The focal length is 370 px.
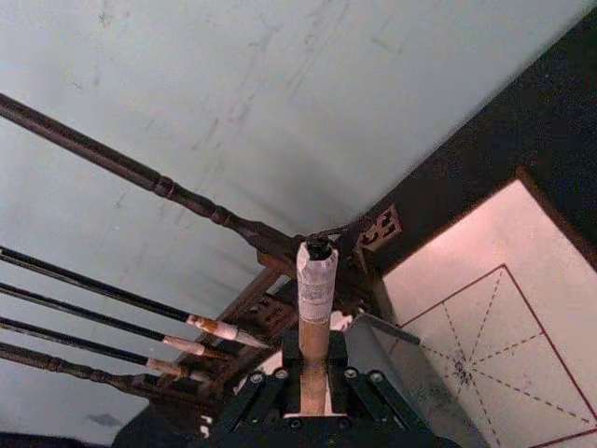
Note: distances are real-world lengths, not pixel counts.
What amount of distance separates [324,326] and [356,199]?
0.263 meters

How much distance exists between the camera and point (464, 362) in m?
0.237

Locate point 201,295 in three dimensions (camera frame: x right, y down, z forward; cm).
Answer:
(-13.0, 9.7, 50.0)

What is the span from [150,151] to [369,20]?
22.1cm

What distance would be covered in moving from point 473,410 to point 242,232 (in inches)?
7.19

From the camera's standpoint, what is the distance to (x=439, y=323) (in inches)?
10.39

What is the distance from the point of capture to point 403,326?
0.290 meters

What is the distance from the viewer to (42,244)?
0.420 meters

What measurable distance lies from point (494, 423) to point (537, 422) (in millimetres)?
23

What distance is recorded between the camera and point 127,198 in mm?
380

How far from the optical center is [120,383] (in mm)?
376

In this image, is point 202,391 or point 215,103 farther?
point 202,391

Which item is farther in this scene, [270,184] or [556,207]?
[270,184]

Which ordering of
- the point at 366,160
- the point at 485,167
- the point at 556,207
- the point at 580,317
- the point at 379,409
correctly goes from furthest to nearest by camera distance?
1. the point at 366,160
2. the point at 485,167
3. the point at 556,207
4. the point at 580,317
5. the point at 379,409

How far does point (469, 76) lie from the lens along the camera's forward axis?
30.8 centimetres

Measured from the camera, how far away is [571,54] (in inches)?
10.67

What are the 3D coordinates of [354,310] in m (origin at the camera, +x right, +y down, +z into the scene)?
(0.044, 0.065, 0.278)

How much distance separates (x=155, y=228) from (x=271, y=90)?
20.8cm

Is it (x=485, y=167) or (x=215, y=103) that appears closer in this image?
(x=485, y=167)

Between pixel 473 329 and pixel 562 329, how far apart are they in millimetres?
52

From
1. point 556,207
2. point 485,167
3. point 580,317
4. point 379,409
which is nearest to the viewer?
point 379,409

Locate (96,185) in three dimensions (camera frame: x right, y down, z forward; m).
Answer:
(-0.201, -0.039, 0.367)

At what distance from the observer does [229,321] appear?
1.054 feet
